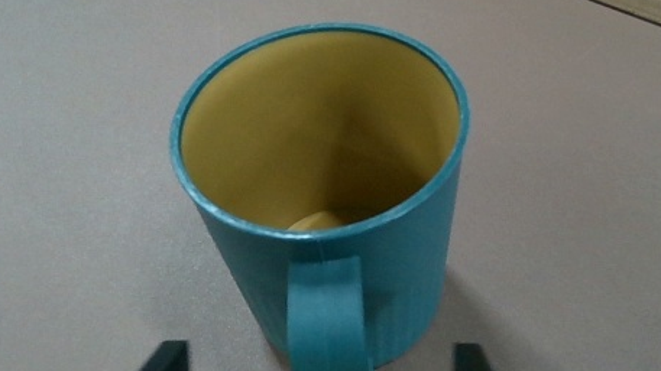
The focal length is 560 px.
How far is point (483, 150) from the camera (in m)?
0.273
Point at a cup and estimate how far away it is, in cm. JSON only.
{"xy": [317, 140], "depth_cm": 21.5}
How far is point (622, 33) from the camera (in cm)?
32.4
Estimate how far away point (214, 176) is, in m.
0.180
